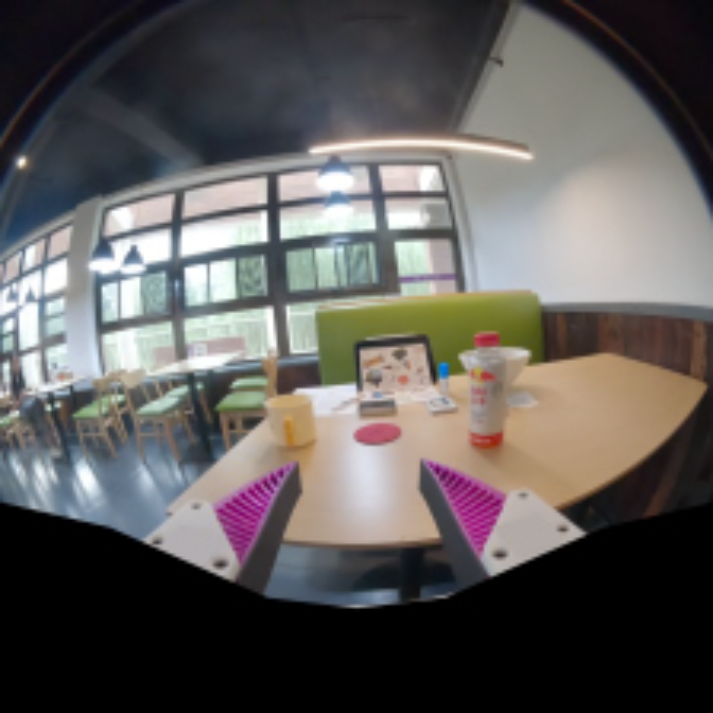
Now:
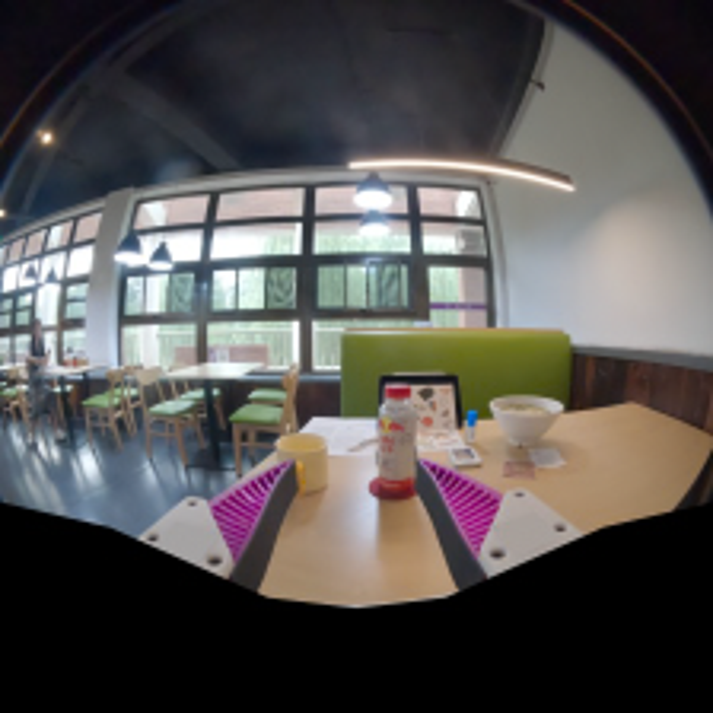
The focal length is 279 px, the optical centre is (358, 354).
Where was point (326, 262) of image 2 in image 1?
[293, 247]
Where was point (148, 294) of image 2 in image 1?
[122, 299]
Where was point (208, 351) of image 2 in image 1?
[186, 348]
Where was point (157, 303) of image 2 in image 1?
[132, 308]
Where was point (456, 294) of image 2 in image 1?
[425, 266]
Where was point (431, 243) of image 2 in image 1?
[396, 219]
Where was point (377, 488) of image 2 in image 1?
[362, 436]
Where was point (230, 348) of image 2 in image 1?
[207, 342]
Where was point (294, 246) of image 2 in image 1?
[261, 234]
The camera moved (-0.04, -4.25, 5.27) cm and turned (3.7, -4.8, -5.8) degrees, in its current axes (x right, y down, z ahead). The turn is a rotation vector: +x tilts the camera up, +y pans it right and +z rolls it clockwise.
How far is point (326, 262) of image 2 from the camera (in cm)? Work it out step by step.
In image 1: (293, 247)
Lens distortion: too large to triangulate
Depth by eye ≈ 304.5 cm
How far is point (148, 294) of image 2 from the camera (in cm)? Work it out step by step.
In image 1: (122, 299)
Lens distortion: too large to triangulate
Depth by eye ≈ 278.0 cm
